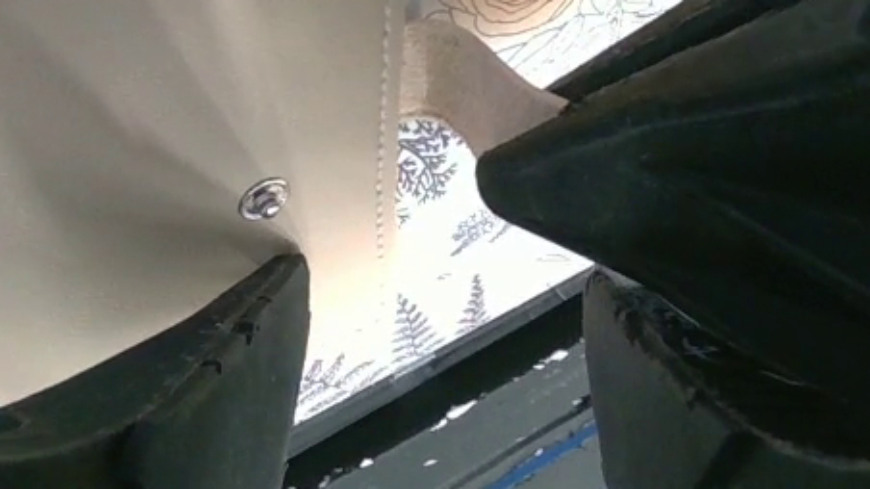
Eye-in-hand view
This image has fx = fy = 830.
Q1. If I rotate the picture 270 degrees clockwise, is the gripper above or below the wallet?
A1. above

Q2. Is the wallet in the direction the gripper goes when it moves left in the camera image?
A2. yes

